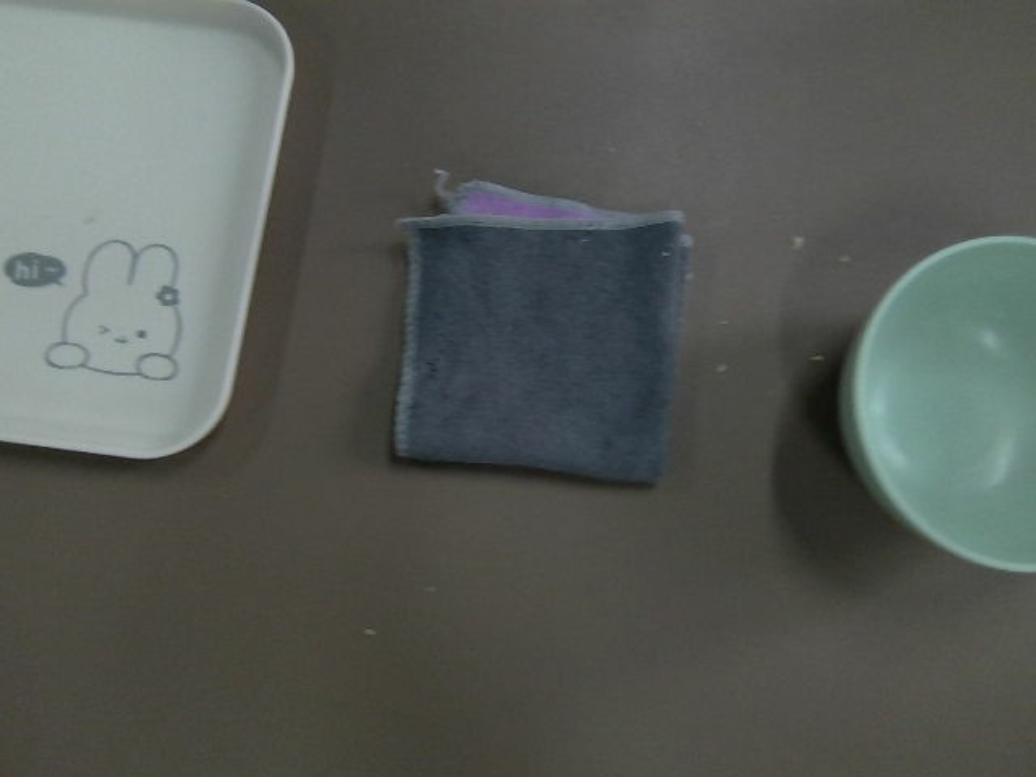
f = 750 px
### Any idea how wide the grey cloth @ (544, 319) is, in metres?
Just about 0.123 metres.

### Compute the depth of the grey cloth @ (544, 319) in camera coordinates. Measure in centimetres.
The camera is 34.4 centimetres from the grey cloth @ (544, 319).

